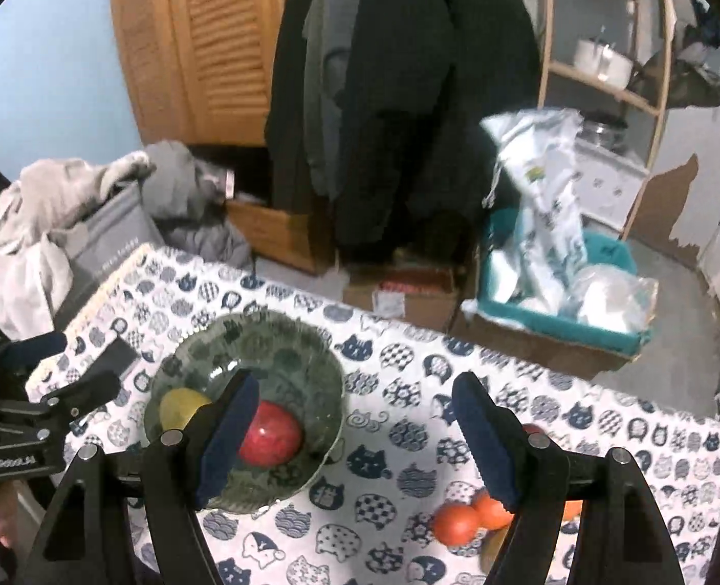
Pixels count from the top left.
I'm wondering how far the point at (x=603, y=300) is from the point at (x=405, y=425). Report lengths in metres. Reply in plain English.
The distance from the point at (x=405, y=425) to the point at (x=603, y=300) is 0.424 m.
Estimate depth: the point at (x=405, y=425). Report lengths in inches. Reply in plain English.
From where the picture was taken, the point at (x=405, y=425) is about 12.0 in away.
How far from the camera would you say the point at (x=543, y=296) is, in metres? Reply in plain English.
The range from the camera to the point at (x=543, y=296) is 0.478 m.
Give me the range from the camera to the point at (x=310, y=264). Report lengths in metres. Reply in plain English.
From the viewpoint of this photo, the point at (x=310, y=264) is 0.938 m away.
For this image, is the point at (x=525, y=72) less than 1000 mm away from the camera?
Yes.
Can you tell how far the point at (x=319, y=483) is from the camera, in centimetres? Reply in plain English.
The distance between the lens and the point at (x=319, y=483) is 27.4 cm.
